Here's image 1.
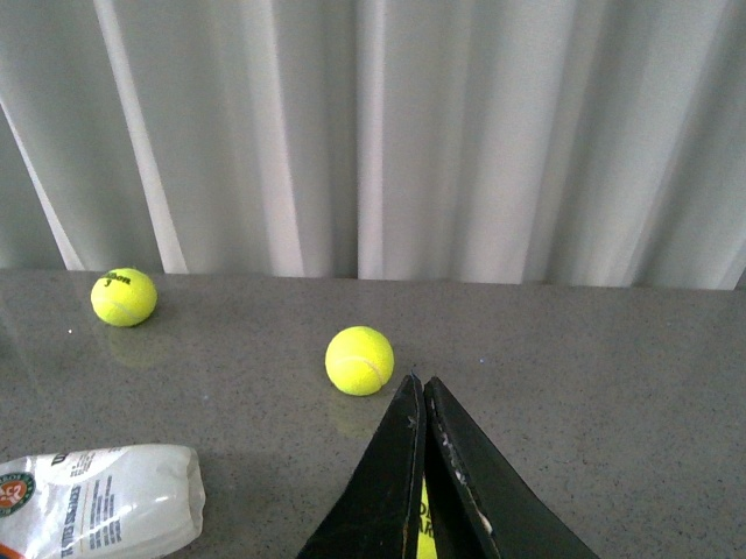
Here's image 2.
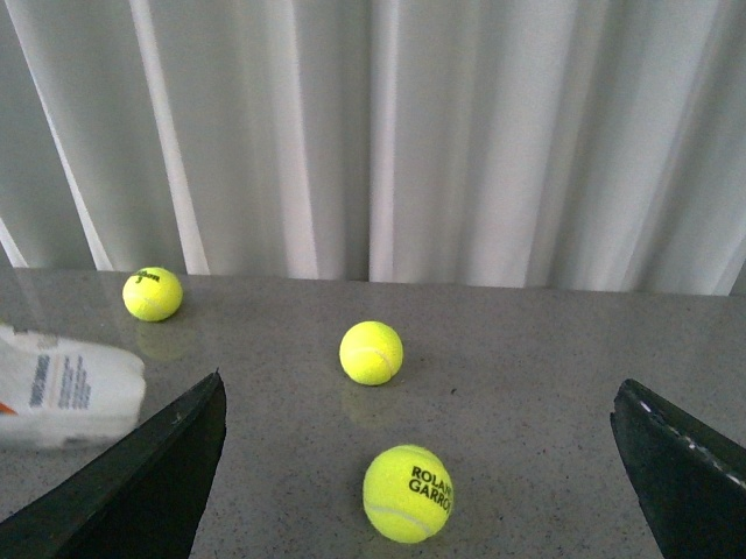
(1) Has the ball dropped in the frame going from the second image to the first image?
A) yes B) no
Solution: B) no
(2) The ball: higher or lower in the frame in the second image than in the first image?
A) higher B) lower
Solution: B) lower
